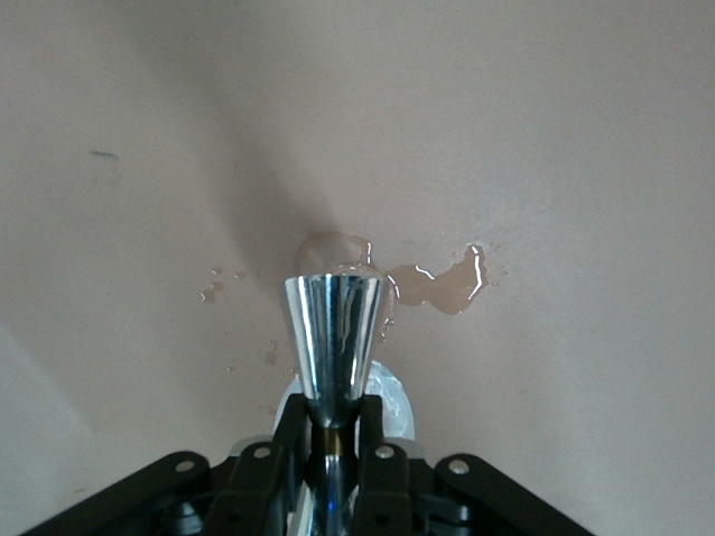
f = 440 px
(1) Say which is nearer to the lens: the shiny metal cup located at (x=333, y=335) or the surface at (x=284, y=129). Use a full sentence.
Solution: Of the shiny metal cup located at (x=333, y=335) and the surface at (x=284, y=129), nearest the camera position is the shiny metal cup located at (x=333, y=335).
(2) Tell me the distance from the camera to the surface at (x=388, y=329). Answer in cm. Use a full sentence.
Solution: From the lens, the surface at (x=388, y=329) is about 37.7 cm away.
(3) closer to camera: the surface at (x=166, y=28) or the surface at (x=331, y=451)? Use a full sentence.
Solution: Of the surface at (x=166, y=28) and the surface at (x=331, y=451), nearest the camera position is the surface at (x=331, y=451).
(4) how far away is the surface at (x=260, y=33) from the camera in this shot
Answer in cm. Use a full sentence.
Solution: The z-distance from the camera to the surface at (x=260, y=33) is 28.1 cm.
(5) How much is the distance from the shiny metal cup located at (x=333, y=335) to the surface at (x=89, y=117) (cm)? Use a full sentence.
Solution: The distance from the shiny metal cup located at (x=333, y=335) to the surface at (x=89, y=117) is 27.9 cm.
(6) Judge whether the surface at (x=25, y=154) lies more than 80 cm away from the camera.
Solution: no
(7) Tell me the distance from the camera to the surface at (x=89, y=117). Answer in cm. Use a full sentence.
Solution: The range from the camera to the surface at (x=89, y=117) is 30.7 cm.
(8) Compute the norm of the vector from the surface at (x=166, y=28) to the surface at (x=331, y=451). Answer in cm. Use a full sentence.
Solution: The surface at (x=166, y=28) and the surface at (x=331, y=451) are 28.1 cm apart.
